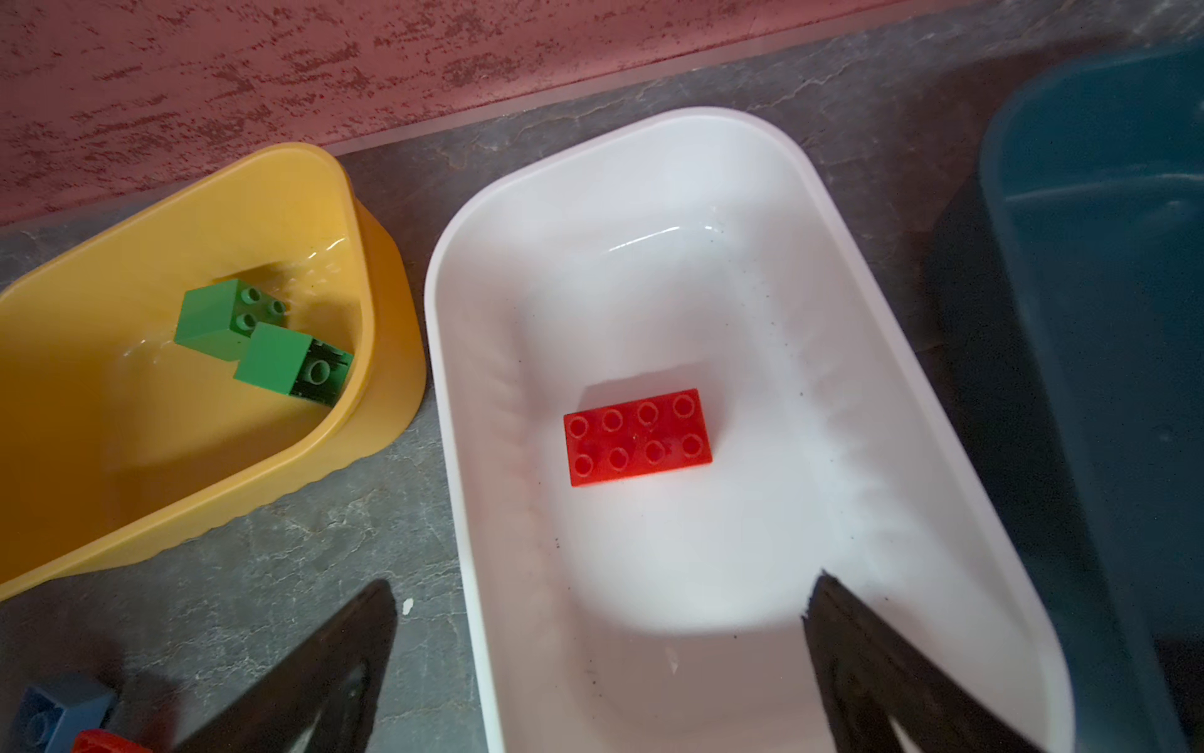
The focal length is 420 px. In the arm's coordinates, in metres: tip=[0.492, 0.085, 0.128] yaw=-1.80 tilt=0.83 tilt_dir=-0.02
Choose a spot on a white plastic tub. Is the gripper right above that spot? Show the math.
White plastic tub: pixel (654, 265)
Where the gripper would land: (643, 563)
Error right in the picture ≈ 0.013 m
Error up in the picture ≈ 0.140 m
Picture right, in the arm's axes = (cos(yaw), sin(yaw)) = (cos(-1.80), sin(-1.80)) = (-0.227, -0.974)
Picture up, in the arm's axes = (-sin(yaw), cos(yaw)) = (0.974, -0.227)
Move = error right · picture right + error up · picture up = 0.013 · (-0.227, -0.974) + 0.140 · (0.974, -0.227) = (0.133, -0.044) m
Goal = tip + move = (0.492, 0.085) + (0.133, -0.044) = (0.625, 0.041) m
Distance to move = √(0.133² + (-0.044)²) = 0.140 m
Lined up (within 0.02 m)? 0.140 ≥ 0.02, so no
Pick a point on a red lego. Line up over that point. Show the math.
Red lego: pixel (637, 437)
Where the gripper would land: (643, 563)
Error right in the picture ≈ 0.002 m
Error up in the picture ≈ 0.050 m
Picture right, in the arm's axes = (cos(yaw), sin(yaw)) = (cos(-1.80), sin(-1.80)) = (-0.227, -0.974)
Picture up, in the arm's axes = (-sin(yaw), cos(yaw)) = (0.974, -0.227)
Move = error right · picture right + error up · picture up = 0.002 · (-0.227, -0.974) + 0.050 · (0.974, -0.227) = (0.048, -0.013) m
Goal = tip + move = (0.492, 0.085) + (0.048, -0.013) = (0.540, 0.072) m
Distance to move = √(0.048² + (-0.013)²) = 0.050 m
Already lined up (within 0.02 m)? 0.050 ≥ 0.02, so no
